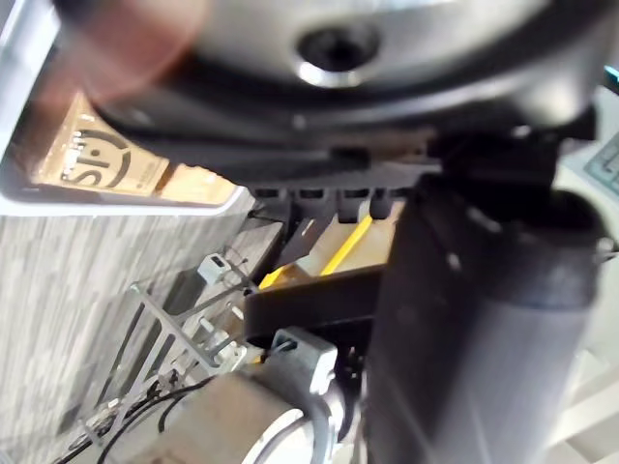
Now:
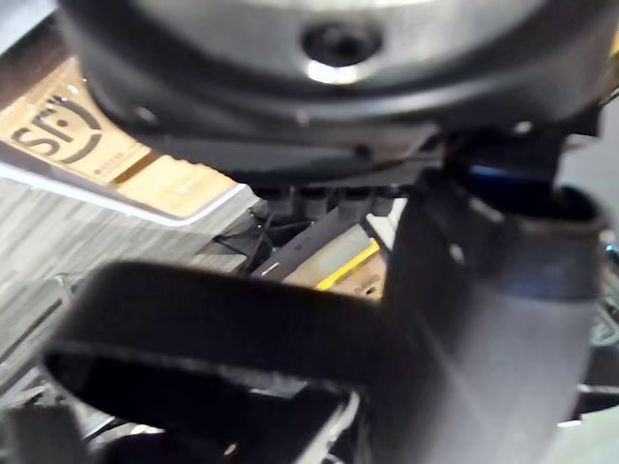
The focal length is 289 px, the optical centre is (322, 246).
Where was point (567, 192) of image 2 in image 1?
on the gripper
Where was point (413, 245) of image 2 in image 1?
on the gripper
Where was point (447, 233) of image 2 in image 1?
on the gripper
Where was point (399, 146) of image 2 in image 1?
on the gripper
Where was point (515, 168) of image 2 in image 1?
on the gripper
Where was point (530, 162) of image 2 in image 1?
on the gripper
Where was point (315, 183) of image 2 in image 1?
on the gripper
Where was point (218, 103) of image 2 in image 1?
on the gripper
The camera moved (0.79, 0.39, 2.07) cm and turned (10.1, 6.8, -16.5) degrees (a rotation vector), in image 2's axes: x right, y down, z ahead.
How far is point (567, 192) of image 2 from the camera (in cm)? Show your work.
In image 1: it moves with the camera, so can't triangulate
Depth: about 5.1 cm
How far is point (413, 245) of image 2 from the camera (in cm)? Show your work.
In image 1: it moves with the camera, so can't triangulate
Depth: about 5.7 cm
